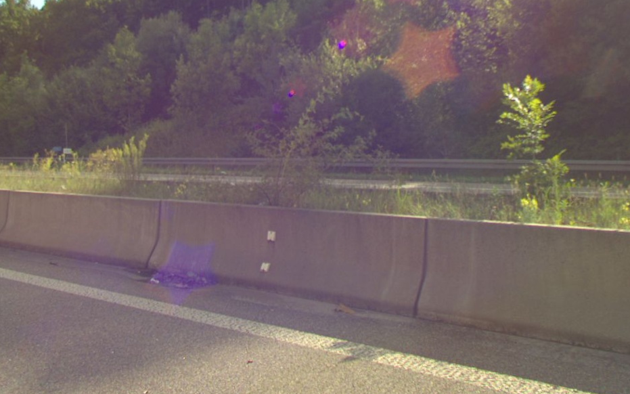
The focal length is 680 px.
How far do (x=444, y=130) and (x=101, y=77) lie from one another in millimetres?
32782

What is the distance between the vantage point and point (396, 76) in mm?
31021

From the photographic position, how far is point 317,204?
7267mm

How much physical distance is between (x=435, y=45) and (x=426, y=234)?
23678mm

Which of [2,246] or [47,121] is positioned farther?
[47,121]

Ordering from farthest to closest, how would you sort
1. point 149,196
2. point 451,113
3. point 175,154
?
1. point 175,154
2. point 451,113
3. point 149,196

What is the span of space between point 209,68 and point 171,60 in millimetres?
13122

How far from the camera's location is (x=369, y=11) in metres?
34.7

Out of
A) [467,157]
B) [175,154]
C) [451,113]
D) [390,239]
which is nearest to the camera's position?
[390,239]

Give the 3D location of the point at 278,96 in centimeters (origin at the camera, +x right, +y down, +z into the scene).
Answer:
(-174, -458, 3139)

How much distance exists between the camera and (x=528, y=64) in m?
26.6

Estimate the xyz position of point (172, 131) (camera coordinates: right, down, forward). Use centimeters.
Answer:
(-905, -401, 4193)

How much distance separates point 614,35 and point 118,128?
3738 cm

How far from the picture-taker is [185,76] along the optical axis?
4076 centimetres

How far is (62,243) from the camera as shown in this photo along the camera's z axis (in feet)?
29.8

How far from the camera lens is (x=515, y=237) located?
5775 mm

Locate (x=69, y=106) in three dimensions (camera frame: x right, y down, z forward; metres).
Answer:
(-17.52, -6.21, 46.11)

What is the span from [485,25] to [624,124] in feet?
28.9

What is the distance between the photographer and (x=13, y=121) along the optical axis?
4774cm

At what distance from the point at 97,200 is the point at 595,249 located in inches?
239

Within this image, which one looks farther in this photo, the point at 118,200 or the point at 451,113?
the point at 451,113

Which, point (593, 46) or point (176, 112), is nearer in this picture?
point (593, 46)

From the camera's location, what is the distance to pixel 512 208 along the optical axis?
658 cm
